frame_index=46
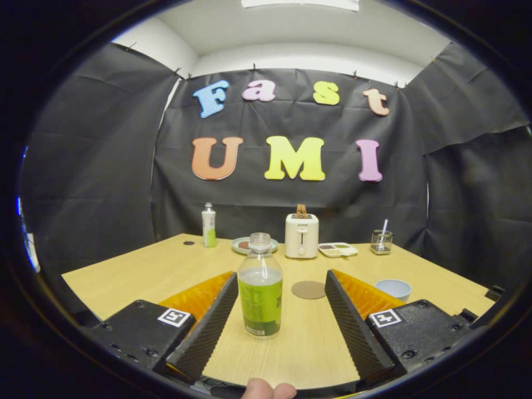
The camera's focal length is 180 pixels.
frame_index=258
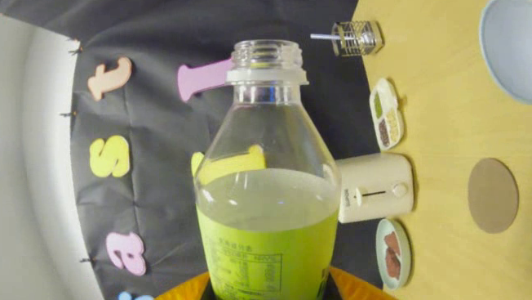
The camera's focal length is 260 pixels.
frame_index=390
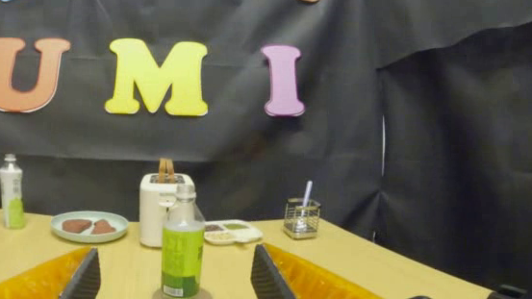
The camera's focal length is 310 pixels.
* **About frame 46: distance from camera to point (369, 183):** 870mm
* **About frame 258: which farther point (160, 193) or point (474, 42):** point (160, 193)
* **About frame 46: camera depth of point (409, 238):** 788mm
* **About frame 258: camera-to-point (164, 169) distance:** 896mm
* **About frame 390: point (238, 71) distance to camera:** 1001mm
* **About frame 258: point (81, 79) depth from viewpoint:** 978mm
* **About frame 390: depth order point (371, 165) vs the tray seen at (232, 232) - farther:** point (371, 165)
